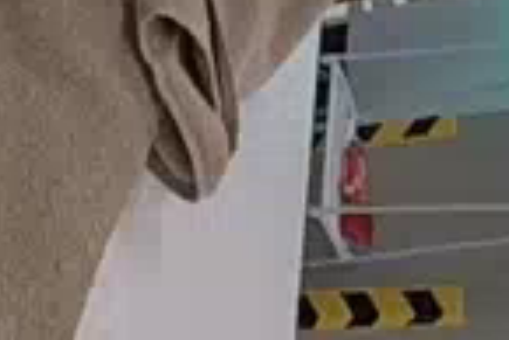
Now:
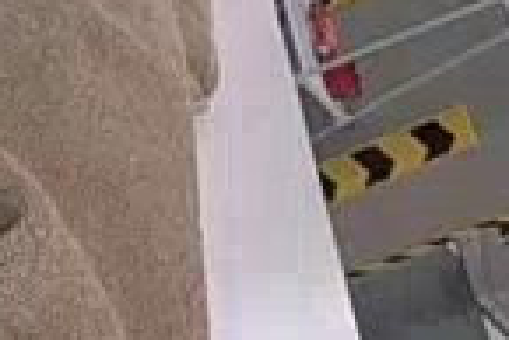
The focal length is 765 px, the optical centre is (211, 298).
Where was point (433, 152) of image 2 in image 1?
[419, 319]
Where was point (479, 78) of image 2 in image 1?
[484, 267]
